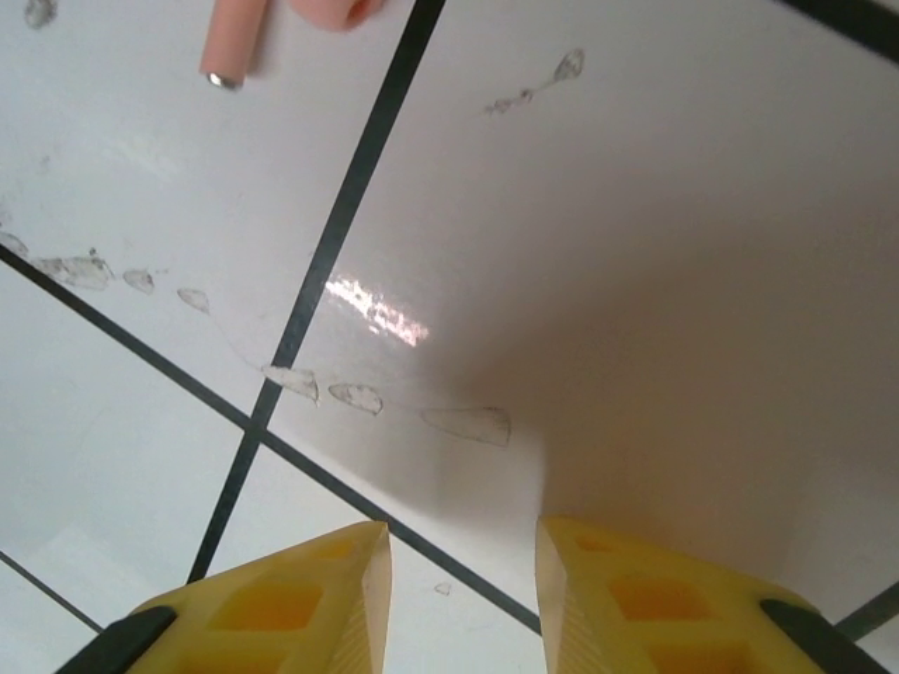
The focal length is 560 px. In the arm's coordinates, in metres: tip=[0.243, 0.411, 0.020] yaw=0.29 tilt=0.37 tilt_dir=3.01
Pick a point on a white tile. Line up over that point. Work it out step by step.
White tile: pixel (114, 462)
Spot straight below the gripper: (474, 521)
Error right in the picture ≈ -0.088 m
Error up in the picture ≈ -0.003 m
Picture right, in the arm's axes = (cos(yaw), sin(yaw)) = (cos(0.29), sin(0.29)) = (0.958, 0.286)
Picture up, in the arm's axes = (-sin(yaw), cos(yaw)) = (-0.286, 0.958)
Move = error right × picture right + error up × picture up = -0.088 × (0.958, 0.286) + (-0.003) × (-0.286, 0.958) = (-0.083, -0.028) m
Goal = tip + move = (0.243, 0.411) + (-0.083, -0.028) = (0.160, 0.383) m
Length of the move = √((-0.083)² + (-0.028)²) = 0.088 m
Lined up before the move (within 0.02 m)? 0.088 ≥ 0.02, so no
